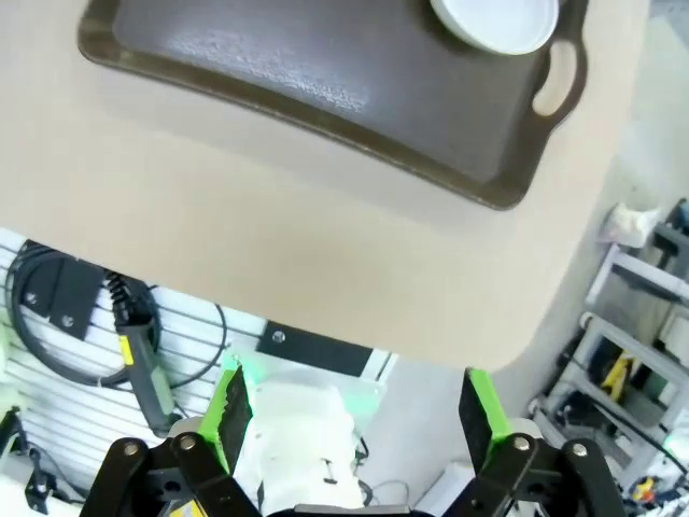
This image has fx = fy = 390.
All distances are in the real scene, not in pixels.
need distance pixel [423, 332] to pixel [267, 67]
0.276 m
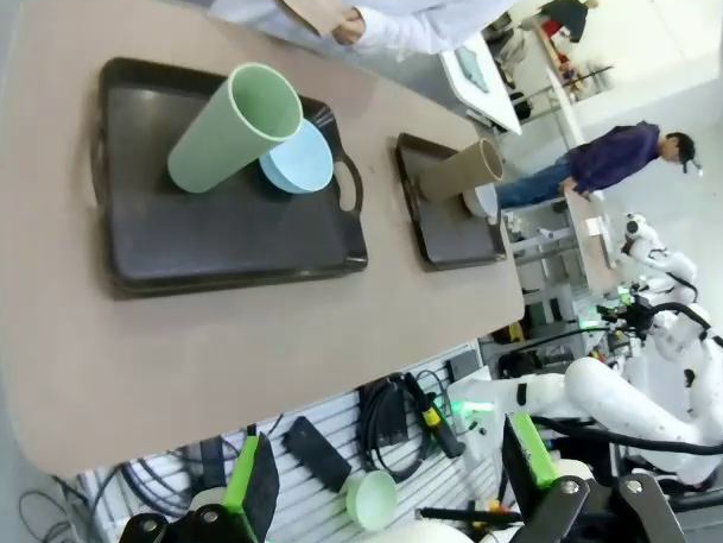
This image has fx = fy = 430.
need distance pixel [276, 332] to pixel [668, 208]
4.794 m
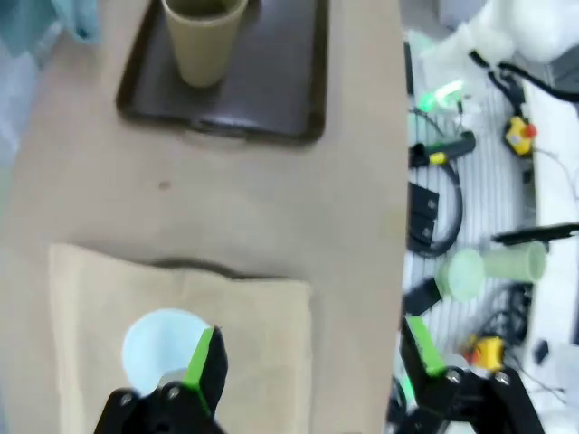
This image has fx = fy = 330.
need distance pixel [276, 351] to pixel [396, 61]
0.516 m
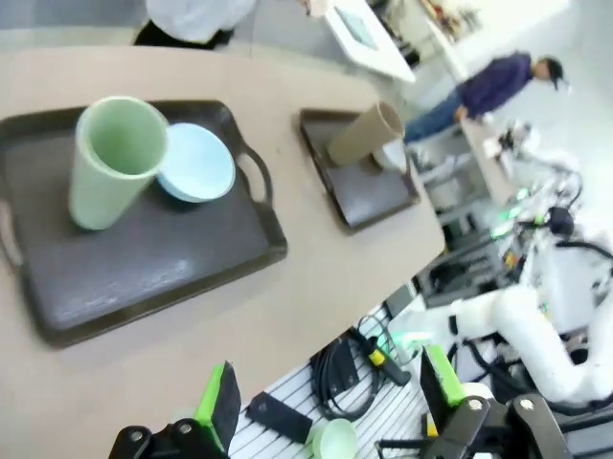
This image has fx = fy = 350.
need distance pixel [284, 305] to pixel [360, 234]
0.271 m
